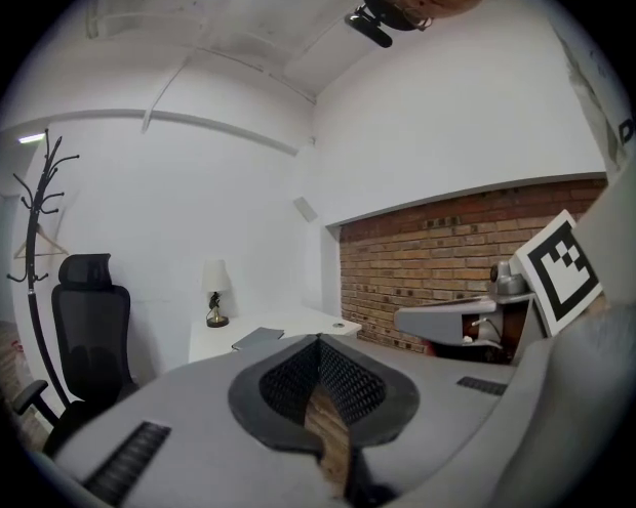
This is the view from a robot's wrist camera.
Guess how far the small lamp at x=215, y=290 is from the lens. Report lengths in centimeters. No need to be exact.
From the lens, the small lamp at x=215, y=290 is about 76 centimeters away.
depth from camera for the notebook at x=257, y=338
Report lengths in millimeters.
The z-distance from the camera to the notebook at x=257, y=338 is 633 millimeters.
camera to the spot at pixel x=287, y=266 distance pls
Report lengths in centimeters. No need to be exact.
Measured from the camera, the spot at pixel x=287, y=266 is 125 centimeters away.
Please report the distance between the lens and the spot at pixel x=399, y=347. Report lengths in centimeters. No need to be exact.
The estimated depth of the spot at pixel x=399, y=347 from the camera is 91 centimeters.
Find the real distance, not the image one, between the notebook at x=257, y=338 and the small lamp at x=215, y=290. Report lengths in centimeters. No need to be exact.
The Euclidean distance from the notebook at x=257, y=338 to the small lamp at x=215, y=290 measures 37 centimeters.
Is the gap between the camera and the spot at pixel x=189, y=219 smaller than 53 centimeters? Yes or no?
No.
